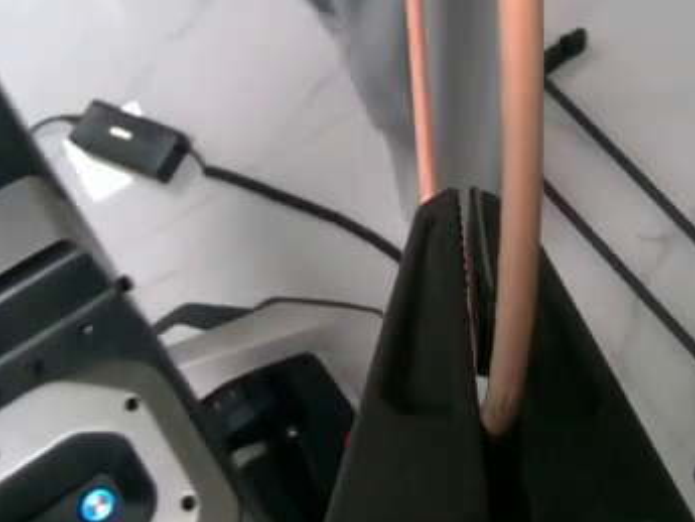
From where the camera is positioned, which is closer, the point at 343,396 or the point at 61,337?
the point at 61,337

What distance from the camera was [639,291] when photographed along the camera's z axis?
1.060 meters

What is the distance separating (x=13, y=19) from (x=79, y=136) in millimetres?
365

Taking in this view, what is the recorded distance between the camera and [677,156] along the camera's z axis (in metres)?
1.125

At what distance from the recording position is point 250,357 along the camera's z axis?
2.899ft

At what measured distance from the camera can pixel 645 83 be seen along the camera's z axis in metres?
1.176

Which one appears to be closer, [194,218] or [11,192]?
[11,192]

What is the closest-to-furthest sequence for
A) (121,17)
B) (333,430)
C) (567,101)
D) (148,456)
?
(148,456) < (333,430) < (567,101) < (121,17)

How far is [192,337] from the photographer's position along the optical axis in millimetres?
927

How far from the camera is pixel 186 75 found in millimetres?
1319

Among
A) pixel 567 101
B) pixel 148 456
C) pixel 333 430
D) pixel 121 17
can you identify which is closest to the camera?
pixel 148 456

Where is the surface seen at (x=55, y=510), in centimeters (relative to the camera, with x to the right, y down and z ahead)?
(-15.6, 13.3, 36.9)

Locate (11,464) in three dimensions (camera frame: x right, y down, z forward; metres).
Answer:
(-0.172, 0.104, 0.355)

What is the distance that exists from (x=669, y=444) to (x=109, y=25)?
1.324 meters

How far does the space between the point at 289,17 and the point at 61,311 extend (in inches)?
42.31

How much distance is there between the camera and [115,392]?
36.7 cm

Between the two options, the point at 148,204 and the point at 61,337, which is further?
the point at 148,204

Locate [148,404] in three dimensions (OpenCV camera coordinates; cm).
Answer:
(-10.6, 7.6, 36.4)

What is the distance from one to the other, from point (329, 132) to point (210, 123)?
0.234 metres

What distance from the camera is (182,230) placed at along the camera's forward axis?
122.2 centimetres

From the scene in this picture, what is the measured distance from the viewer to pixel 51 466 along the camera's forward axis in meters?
0.361

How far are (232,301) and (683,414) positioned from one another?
2.536 feet

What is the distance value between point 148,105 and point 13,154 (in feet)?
3.108
